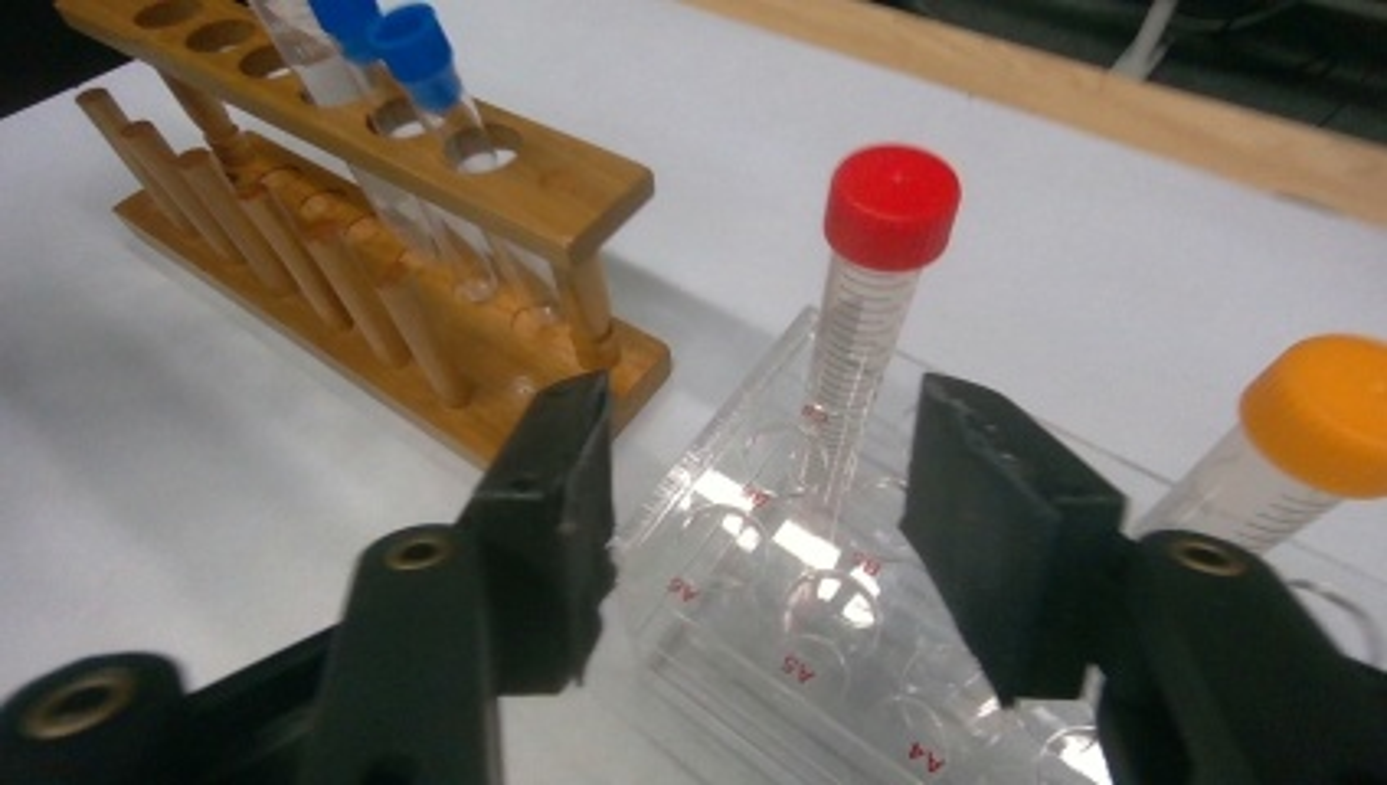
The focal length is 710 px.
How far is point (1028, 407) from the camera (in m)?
0.239
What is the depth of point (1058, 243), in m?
0.284
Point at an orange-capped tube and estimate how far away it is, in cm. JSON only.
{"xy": [1297, 459], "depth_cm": 9.6}
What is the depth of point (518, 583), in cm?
7.3
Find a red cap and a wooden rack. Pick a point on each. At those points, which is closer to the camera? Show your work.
Red cap: at (894, 191), depth ~ 11.2 cm
Wooden rack: at (273, 197), depth ~ 20.5 cm
Depths: 11.2 < 20.5
Closer: red cap
